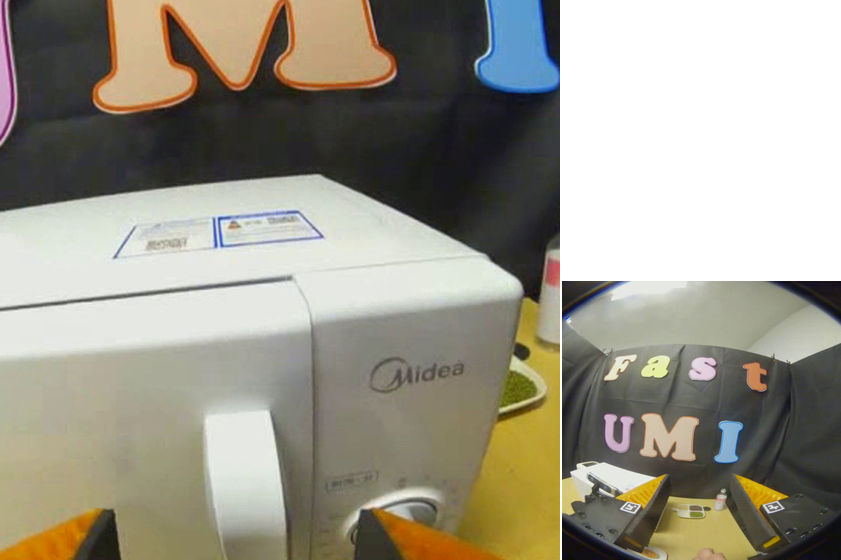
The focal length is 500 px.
The camera's distance to the divided tray @ [522, 385] is greater than its distance to the white microwave @ [55, 423] by 0.311 m.
In camera coordinates, the spot at [170, 342] has a depth of 0.131 m.
Of the spot at [414, 23] and the spot at [458, 336], the one nearer the lens is the spot at [458, 336].
From the viewpoint of this photo, the spot at [26, 368] is 0.127 m away.
